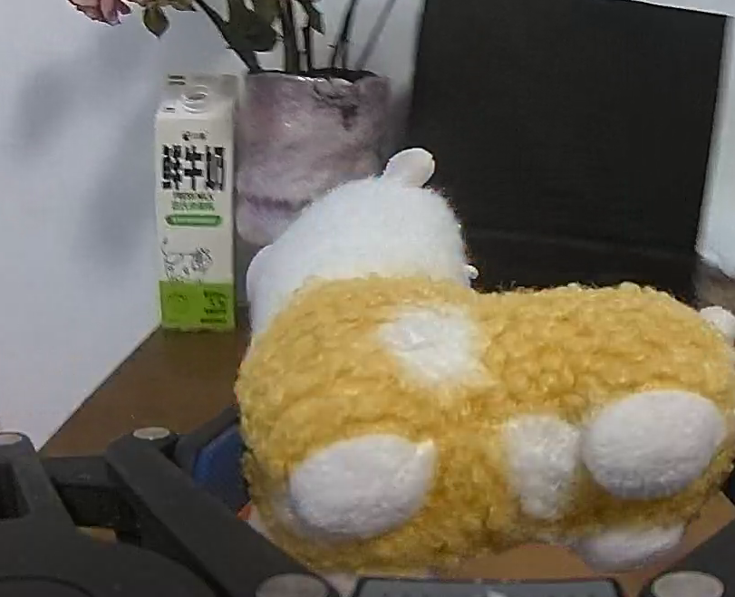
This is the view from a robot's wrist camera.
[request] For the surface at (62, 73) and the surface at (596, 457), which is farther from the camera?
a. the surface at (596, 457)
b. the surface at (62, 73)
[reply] b.
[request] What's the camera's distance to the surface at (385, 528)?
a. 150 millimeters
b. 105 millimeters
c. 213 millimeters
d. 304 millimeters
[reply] b.
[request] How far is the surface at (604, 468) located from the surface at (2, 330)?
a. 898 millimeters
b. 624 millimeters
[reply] a.
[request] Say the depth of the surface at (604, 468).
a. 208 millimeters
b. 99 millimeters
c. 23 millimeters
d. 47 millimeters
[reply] b.
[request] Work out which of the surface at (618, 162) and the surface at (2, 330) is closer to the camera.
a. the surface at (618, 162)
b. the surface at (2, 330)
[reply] a.
